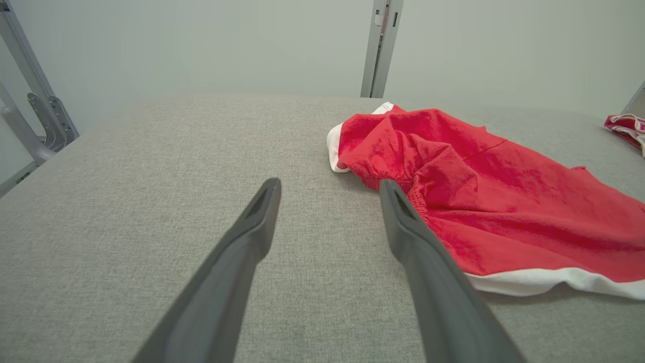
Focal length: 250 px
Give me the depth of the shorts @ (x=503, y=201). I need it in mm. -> ~223mm
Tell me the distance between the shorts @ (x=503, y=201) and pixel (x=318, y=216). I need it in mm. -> ~172mm
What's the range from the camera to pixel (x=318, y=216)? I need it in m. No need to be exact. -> ~0.23m
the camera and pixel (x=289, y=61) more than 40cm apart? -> yes
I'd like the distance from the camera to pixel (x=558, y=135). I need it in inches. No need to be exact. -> ~16in
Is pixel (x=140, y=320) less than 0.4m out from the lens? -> yes
